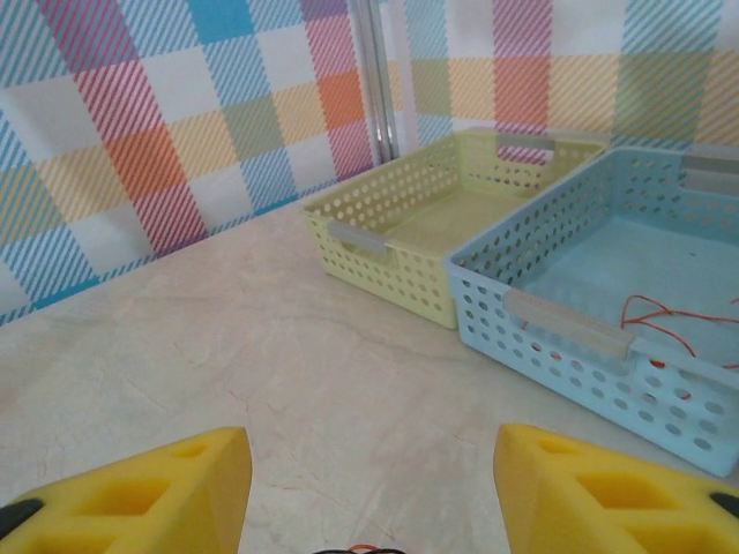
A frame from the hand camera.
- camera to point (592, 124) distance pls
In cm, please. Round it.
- Somewhere near 55cm.
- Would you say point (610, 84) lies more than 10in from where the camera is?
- Yes
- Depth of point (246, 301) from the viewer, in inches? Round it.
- Estimated at 20in.
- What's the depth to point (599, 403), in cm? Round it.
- Roughly 29cm.
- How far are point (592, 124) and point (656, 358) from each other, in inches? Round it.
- The distance is about 16in.
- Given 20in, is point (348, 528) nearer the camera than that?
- Yes
